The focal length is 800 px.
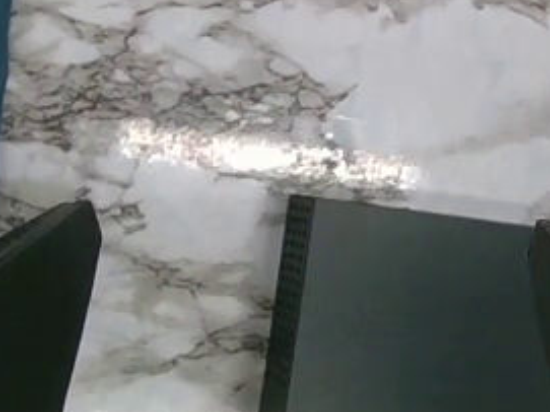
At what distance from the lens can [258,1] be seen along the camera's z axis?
0.33m

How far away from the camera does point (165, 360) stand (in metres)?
0.33

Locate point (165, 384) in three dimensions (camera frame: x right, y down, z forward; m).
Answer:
(-0.043, 0.070, 0.326)

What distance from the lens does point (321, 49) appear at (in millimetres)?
342

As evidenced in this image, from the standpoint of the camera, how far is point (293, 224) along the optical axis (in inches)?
13.06

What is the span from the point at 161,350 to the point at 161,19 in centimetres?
13.1

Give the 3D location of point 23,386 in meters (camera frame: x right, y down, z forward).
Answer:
(-0.037, 0.026, 0.122)

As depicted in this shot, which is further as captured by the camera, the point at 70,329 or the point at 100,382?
the point at 100,382

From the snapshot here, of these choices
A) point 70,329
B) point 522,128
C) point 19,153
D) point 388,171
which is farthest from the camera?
point 522,128

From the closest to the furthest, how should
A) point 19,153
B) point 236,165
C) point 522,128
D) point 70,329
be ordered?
point 70,329 → point 19,153 → point 236,165 → point 522,128

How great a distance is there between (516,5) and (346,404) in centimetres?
20.9

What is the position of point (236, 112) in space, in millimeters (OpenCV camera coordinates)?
(-16, -39, 329)

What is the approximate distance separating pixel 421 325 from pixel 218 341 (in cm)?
8.6

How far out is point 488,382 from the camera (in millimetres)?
360

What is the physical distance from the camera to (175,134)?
0.32 metres

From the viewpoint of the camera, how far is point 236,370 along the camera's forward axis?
33.8 cm

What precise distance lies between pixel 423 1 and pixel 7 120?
0.622 feet

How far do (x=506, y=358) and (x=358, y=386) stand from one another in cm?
7.8

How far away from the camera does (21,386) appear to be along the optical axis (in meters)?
0.12

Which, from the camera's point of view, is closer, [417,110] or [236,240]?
[236,240]

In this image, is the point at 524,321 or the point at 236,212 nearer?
the point at 236,212

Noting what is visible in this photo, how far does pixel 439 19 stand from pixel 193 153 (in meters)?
0.14

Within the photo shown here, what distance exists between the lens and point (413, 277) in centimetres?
33.9
